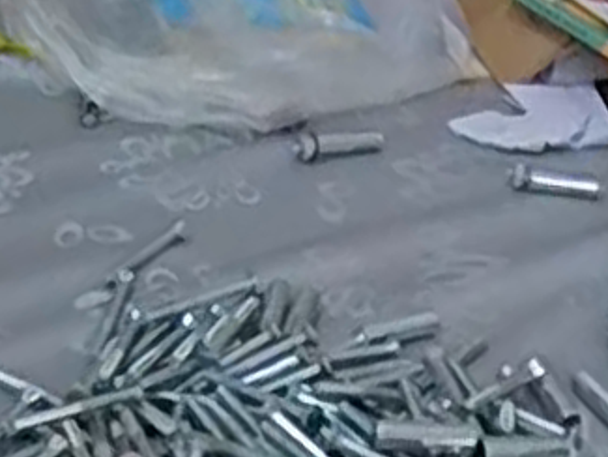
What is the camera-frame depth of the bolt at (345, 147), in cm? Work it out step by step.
Opposite edges: (294, 149), (384, 146)
Real size parallel to the image plane ≈ 5.1 cm
Size in pixels = √((384 - 294)² + (149 - 146)²) = 90 px
Focal length ≈ 1190 px
Distance from the camera = focal length · real size / size in pixels = 1190 · 5.1 / 90 = 67.4 cm
